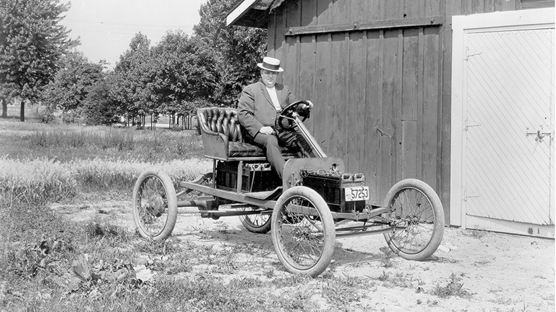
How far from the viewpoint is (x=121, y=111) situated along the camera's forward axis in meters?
49.9

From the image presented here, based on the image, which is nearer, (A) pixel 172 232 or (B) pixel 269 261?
(B) pixel 269 261

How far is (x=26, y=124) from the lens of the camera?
32.5m

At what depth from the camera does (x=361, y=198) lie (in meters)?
5.56

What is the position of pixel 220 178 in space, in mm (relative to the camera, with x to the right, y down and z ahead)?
(-689, 273, 6895)

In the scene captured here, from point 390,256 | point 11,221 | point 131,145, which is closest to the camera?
point 390,256

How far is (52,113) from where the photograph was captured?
47.0 meters

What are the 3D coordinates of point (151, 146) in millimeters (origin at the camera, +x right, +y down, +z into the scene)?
(-4116, -296, 18578)

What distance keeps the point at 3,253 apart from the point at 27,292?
1.07 m

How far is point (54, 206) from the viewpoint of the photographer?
30.7 feet

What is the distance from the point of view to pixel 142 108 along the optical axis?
152 feet

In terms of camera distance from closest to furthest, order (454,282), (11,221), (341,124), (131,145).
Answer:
1. (454,282)
2. (11,221)
3. (341,124)
4. (131,145)

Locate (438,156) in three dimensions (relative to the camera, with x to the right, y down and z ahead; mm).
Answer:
(2324, 10, 8289)

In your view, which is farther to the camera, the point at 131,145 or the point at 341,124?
the point at 131,145

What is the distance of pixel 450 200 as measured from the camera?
8.14m

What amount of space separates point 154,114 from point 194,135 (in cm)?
2081

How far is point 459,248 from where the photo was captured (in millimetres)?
6926

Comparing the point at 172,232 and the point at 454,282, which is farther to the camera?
the point at 172,232

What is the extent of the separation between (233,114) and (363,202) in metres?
2.51

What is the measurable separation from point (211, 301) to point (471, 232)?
4659 mm

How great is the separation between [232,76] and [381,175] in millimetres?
28432

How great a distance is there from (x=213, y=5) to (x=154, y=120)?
36.1 ft

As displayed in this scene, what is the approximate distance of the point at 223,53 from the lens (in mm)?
38219
